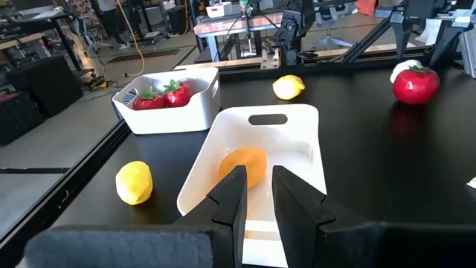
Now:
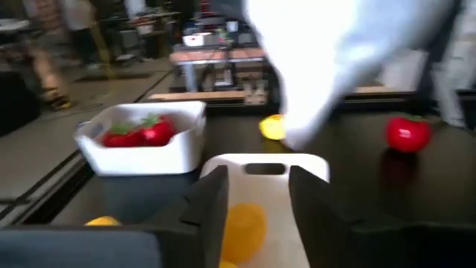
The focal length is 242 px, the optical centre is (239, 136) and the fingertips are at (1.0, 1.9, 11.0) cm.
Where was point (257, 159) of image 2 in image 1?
[260, 111]
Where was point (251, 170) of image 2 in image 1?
[254, 121]
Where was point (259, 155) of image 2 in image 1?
[262, 108]
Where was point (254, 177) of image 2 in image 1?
[256, 127]
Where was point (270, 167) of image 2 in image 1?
[272, 118]
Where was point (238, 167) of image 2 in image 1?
[242, 119]
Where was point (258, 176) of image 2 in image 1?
[260, 126]
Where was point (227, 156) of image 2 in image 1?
[233, 110]
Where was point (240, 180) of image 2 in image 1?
[245, 130]
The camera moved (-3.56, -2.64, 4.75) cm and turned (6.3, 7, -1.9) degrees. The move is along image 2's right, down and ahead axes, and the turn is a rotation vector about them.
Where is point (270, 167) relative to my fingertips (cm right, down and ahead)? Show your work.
Match in image 1: (272, 118)
Lens distortion: small
Without the rotation = (272, 118) rotated by (-6.3, -7, 1.9) degrees = (242, 145)
Parallax in x = 242 - 270 = -28 px
Pixels from centre = 242 - 239 = 3 px
Depth = (focal length · move right - pixels from centre · move ahead) / parallax = (242 · (-3.56) - 3 · 4.75) / (-28) = (-861.52 - 14.25) / (-28) = -875.77 / (-28) = 31.3 cm
Right of the camera = (x - centre x) · depth / focal length = (270 - 239) · 31.3 / 242 = 4.0 cm
Down from the camera = (y - centre y) · depth / focal length = (167 - 136) · 31.3 / 242 = 4.0 cm
Offset = (right, down, depth) - fingertips = (4.0, 4.0, 31.3) - (1.0, 1.9, 11.0) = (3.0, 2.1, 20.3) cm
Between the fingers? no
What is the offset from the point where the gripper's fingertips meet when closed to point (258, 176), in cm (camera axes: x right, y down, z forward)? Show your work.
Match in image 1: (260, 126)
Lens distortion: small
Without the rotation = (260, 126) rotated by (-6.3, -7, 1.9) degrees = (230, 153)
Parallax in x = 230 - 258 = -28 px
Pixels from centre = 230 - 239 = -9 px
Depth = (focal length · move right - pixels from centre · move ahead) / parallax = (242 · (-3.56) - (-9) · 4.75) / (-28) = (-861.52 - (-42.75)) / (-28) = -818.77 / (-28) = 29.2 cm
Right of the camera = (x - centre x) · depth / focal length = (258 - 239) · 29.2 / 242 = 2.3 cm
Down from the camera = (y - centre y) · depth / focal length = (176 - 136) · 29.2 / 242 = 4.8 cm
Offset = (right, down, depth) - fingertips = (2.3, 4.8, 29.2) - (1.0, 1.9, 11.0) = (1.3, 2.9, 18.2) cm
Between the fingers? no
